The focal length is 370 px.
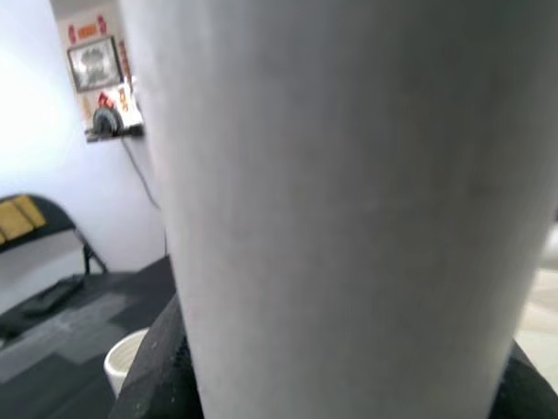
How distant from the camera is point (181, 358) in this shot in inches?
2.53

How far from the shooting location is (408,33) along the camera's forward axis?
0.042 m

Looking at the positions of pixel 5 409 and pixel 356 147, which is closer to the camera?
pixel 356 147

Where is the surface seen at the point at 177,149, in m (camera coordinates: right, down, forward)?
(-0.014, -0.008, 0.052)

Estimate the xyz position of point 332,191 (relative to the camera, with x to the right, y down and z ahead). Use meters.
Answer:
(0.007, -0.002, 0.049)

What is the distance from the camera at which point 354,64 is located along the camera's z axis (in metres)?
0.045

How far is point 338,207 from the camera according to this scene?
0.161ft

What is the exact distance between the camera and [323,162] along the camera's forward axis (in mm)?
48

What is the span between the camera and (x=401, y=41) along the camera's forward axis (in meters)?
0.043

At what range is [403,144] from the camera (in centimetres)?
4.6

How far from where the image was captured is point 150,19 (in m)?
0.046

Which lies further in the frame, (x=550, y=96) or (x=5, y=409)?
(x=5, y=409)

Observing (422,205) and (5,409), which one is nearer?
(422,205)

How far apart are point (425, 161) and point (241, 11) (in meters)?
0.028

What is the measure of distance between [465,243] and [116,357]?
309 mm

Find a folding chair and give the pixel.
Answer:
(51, 221)

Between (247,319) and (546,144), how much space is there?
1.81 inches
